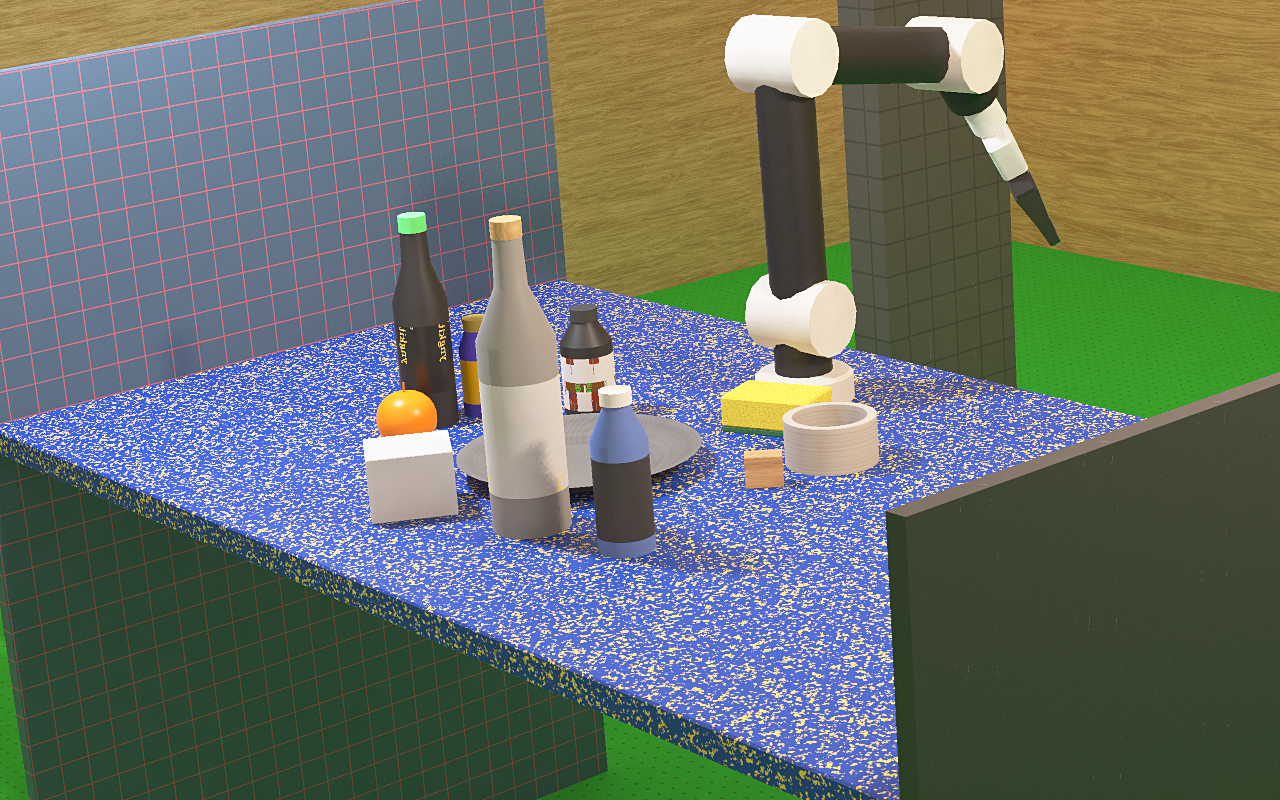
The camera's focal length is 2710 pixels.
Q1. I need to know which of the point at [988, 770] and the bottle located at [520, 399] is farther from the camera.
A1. bottle located at [520, 399]

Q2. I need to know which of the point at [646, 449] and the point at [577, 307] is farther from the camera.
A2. point at [577, 307]

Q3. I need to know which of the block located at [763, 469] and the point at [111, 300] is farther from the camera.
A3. point at [111, 300]

